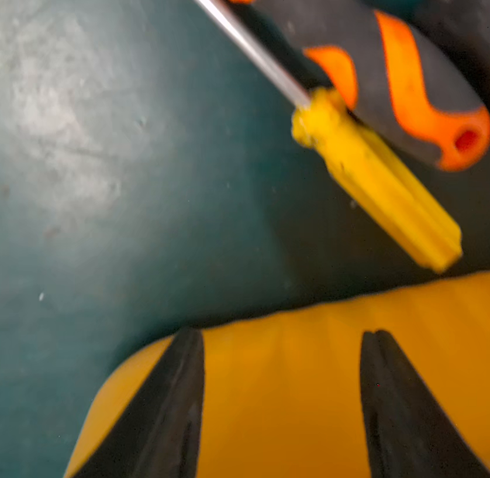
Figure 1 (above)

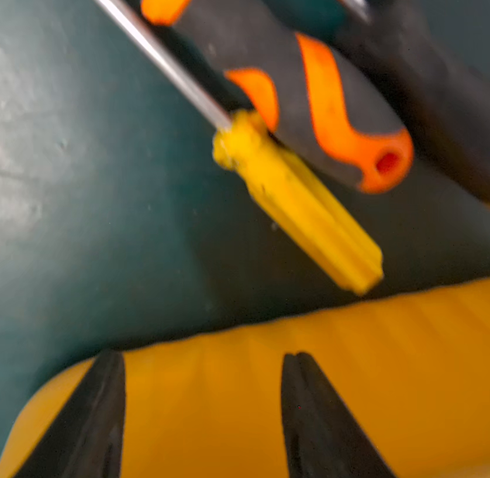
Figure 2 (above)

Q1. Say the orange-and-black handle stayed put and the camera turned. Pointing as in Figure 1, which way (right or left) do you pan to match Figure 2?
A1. right

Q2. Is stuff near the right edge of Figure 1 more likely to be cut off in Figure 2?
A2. no

